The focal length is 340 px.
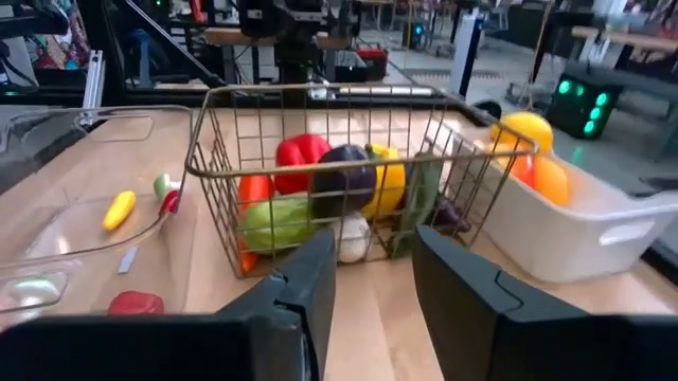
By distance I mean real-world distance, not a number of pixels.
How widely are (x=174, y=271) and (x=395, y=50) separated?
486.2 cm

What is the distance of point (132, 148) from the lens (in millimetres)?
534

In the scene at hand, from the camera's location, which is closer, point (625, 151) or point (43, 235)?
point (43, 235)

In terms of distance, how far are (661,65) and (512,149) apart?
3.628m

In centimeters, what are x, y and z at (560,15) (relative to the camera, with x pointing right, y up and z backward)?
(220.4, 174.8, -335.3)

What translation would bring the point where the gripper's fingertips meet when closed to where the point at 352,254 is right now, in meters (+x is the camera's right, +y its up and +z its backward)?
(0.003, -0.039, -0.206)

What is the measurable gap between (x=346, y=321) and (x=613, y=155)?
363.4cm

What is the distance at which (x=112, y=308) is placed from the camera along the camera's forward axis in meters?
0.248

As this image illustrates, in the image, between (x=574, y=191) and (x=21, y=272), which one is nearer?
(x=21, y=272)

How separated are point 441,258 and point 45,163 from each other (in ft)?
1.937

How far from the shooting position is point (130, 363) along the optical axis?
0.035 meters

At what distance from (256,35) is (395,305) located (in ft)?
1.446

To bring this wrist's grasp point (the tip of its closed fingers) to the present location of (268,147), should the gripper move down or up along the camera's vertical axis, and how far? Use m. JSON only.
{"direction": "up", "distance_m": 0.091}

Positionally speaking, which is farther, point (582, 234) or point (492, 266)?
point (582, 234)

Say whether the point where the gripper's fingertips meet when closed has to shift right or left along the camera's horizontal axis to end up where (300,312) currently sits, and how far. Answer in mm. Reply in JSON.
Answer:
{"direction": "left", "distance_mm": 17}

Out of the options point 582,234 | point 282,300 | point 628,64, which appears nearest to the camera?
point 282,300

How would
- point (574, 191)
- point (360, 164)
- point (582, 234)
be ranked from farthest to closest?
1. point (574, 191)
2. point (582, 234)
3. point (360, 164)

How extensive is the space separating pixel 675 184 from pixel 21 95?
11.929 feet

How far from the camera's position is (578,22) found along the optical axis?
3.185 meters

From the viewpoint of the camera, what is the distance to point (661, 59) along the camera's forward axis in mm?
2800

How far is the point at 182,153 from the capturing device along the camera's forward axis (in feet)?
1.726

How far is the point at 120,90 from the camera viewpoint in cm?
69.9

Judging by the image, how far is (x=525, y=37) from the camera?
3.916 meters

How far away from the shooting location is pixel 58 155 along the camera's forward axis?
1.649 feet

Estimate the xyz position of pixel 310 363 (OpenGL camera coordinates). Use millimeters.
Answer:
(-5, -34, -68)

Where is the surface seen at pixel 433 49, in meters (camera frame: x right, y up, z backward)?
(1.315, 1.958, -4.676)

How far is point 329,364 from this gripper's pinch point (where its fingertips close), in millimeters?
168
